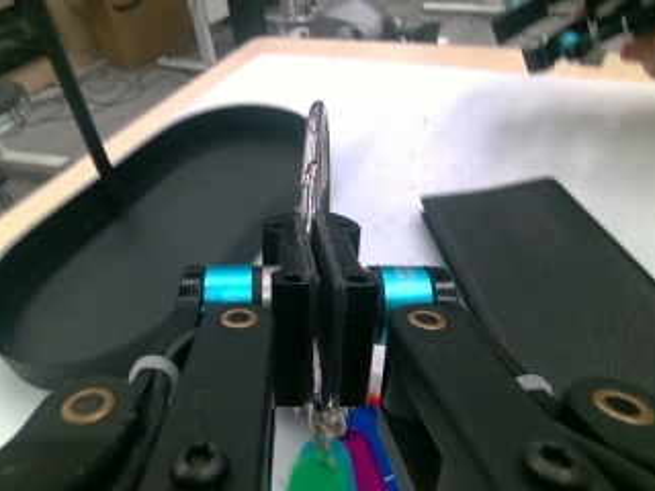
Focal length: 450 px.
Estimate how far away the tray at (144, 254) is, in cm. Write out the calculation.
Real size ≈ 29.2 cm
Edges: (9, 361), (291, 111)
Size in the image = √((291 - 9)² + (361 - 111)²) = 377 px
Depth = focal length × real size / size in the image = 450 × 29.2 / 377 = 34.9 cm
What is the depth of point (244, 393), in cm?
5.8
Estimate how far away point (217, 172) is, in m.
0.396
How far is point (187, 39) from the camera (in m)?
2.479
